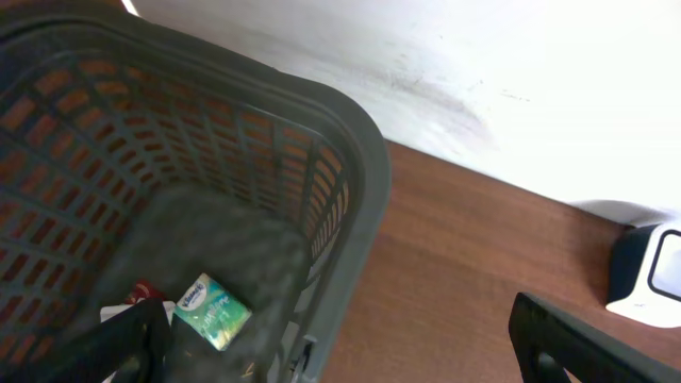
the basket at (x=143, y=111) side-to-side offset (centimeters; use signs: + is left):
19.0
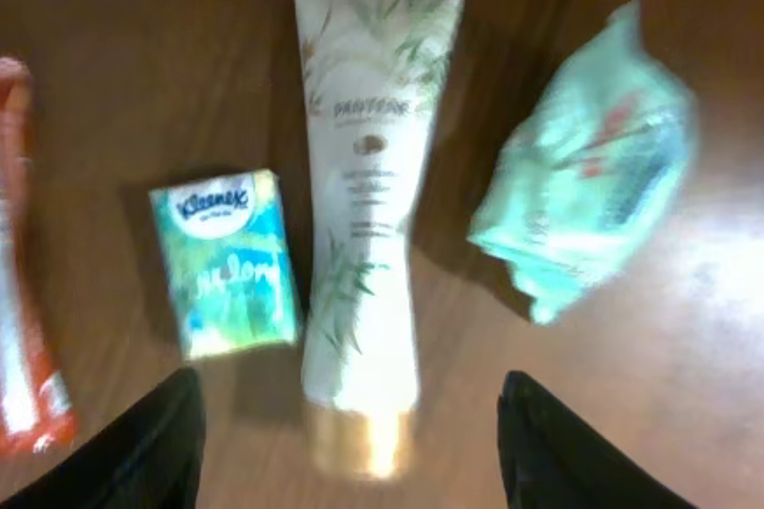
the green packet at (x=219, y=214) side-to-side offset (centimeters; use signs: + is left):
5.1
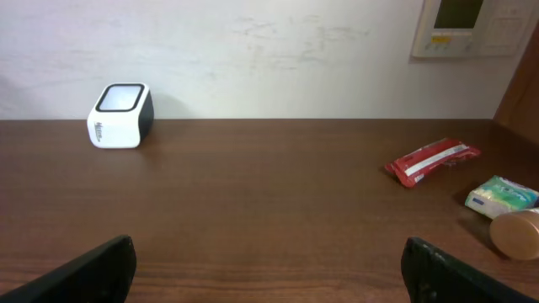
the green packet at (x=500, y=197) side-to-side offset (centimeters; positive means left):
-29.2
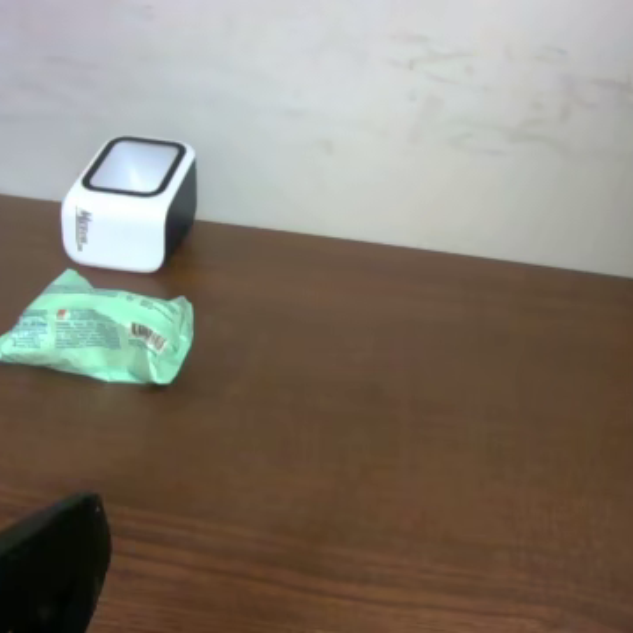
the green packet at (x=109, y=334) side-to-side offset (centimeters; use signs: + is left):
17.2
